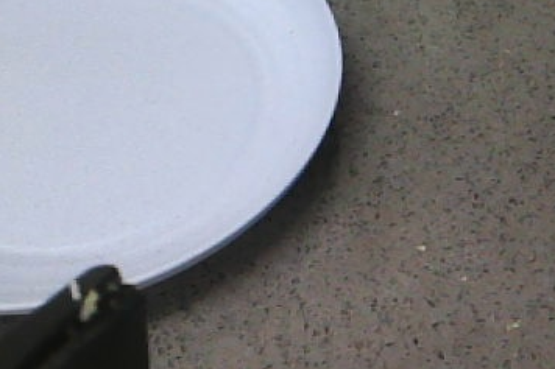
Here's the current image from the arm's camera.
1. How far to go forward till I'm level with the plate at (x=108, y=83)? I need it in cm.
That'd be 24.1 cm.
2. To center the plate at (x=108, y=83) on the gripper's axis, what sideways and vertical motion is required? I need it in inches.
It's 4.9 in left and 1.8 in down in the gripper's frame.
